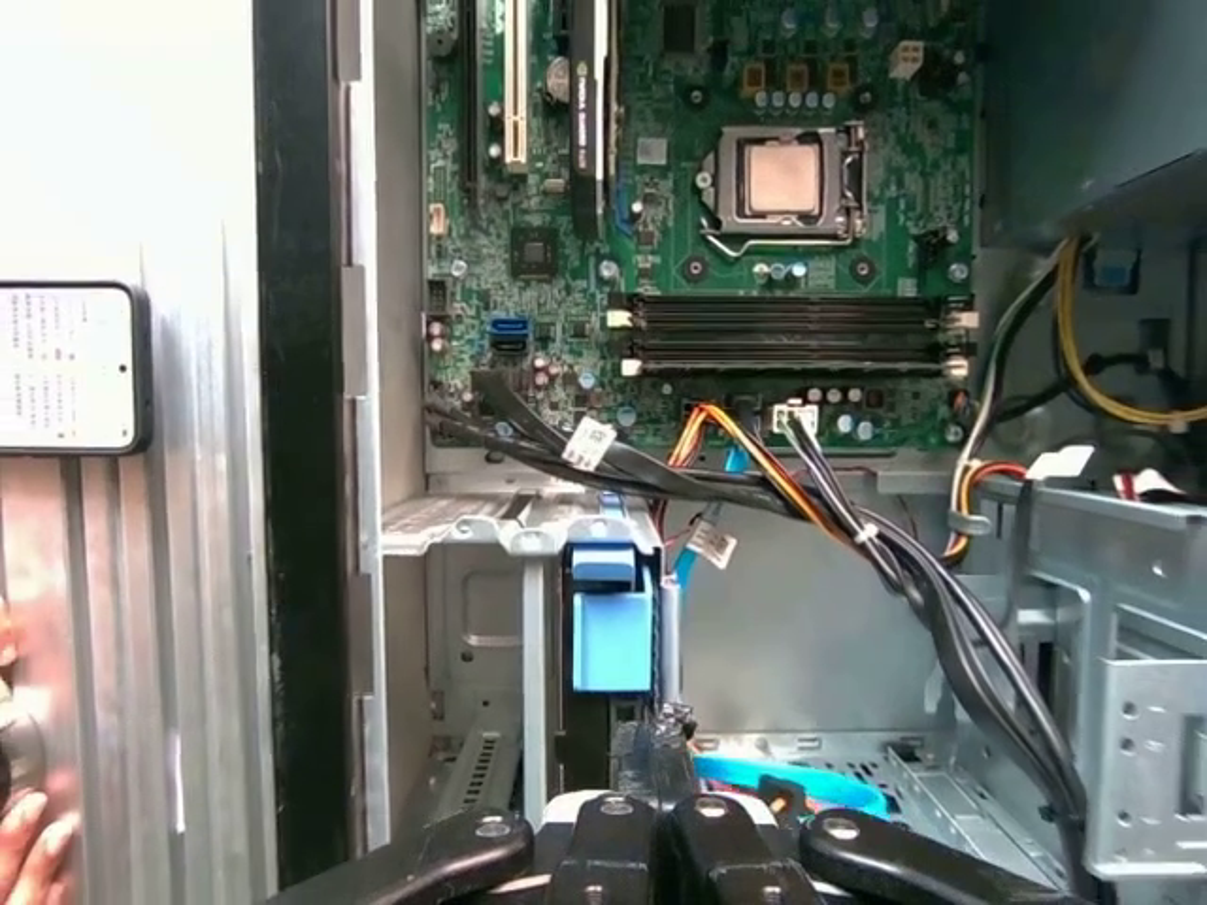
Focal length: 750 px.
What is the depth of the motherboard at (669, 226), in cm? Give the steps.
True size ≈ 24.3 cm
Edge pixels: (427, 226), (972, 226)
Size in pixels = 972 − 427 = 545 px
Depth = focal length × true size ÷ size in pixels = 750 × 24.3 ÷ 545 = 33.4 cm
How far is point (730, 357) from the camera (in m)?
0.32
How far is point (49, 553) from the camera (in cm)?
35.4
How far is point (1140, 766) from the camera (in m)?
0.20
